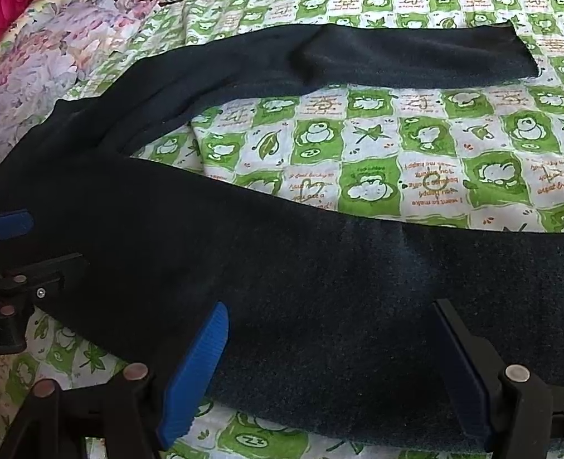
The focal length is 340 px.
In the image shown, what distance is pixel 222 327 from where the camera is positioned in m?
0.109

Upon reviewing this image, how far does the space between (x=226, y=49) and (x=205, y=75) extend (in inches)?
1.36

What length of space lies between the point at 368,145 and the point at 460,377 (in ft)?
0.587

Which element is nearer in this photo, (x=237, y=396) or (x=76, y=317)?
(x=237, y=396)

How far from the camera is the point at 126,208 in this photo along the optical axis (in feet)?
0.826

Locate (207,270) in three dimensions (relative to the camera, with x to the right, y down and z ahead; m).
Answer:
(-0.045, 0.025, 0.202)

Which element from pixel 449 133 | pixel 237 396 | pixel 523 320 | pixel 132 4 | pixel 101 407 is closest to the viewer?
pixel 101 407

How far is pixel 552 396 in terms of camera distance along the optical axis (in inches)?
2.29

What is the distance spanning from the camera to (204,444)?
14.2 cm

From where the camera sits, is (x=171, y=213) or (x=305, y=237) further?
(x=171, y=213)

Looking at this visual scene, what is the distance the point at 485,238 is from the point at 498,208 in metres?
0.034

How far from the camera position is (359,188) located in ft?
0.699

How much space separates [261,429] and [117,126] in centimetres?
31.5

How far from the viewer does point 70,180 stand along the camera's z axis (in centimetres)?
30.2

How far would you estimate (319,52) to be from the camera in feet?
0.988

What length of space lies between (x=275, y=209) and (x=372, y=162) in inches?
2.84

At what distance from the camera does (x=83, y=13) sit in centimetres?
49.0

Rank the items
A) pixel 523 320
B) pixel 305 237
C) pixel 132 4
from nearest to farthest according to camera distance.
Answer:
pixel 523 320 < pixel 305 237 < pixel 132 4

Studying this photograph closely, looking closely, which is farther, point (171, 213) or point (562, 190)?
point (171, 213)

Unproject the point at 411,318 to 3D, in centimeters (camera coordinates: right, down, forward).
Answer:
(6.0, 4.3, 15.1)

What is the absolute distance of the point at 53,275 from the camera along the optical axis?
0.148m

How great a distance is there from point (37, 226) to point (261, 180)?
0.797 ft

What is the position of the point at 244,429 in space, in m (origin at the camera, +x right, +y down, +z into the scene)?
(-0.020, 0.095, 0.143)
